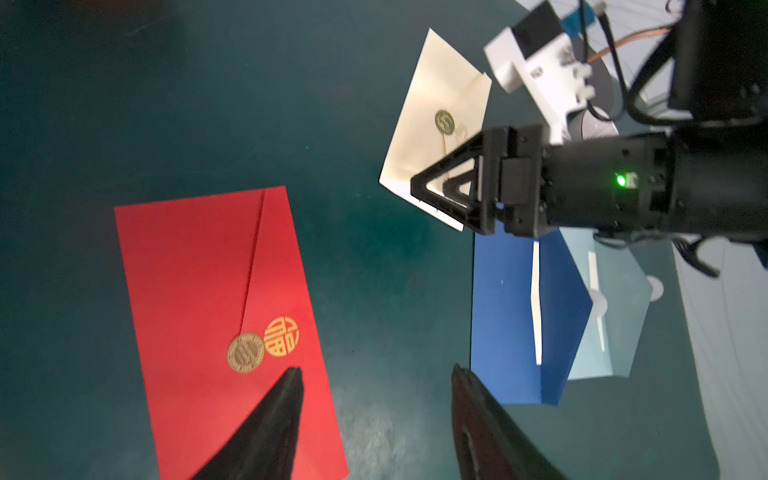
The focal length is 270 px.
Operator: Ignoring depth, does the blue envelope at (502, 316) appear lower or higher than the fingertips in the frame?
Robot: The blue envelope at (502, 316) is higher in the frame.
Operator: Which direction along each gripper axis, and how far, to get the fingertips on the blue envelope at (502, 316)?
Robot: Shift 5.5 inches to the right, 5.1 inches down and 6.7 inches forward.
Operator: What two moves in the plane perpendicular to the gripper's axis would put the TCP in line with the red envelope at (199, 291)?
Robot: The in-plane displacement from the gripper axis to the red envelope at (199, 291) amounts to 5.0 inches to the left and 1.3 inches down.
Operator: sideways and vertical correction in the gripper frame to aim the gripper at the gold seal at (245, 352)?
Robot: In the gripper frame, pointing the fingers straight at the gold seal at (245, 352) calls for a shift of 3.8 inches to the left and 2.8 inches down.
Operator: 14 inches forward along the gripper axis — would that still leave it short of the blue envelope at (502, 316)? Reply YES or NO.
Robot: NO.
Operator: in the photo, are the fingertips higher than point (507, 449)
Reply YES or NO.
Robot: YES.
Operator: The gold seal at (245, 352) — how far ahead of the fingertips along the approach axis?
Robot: Still 2.9 inches.
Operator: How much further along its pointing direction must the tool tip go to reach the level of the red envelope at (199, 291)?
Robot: It's 3.5 inches.
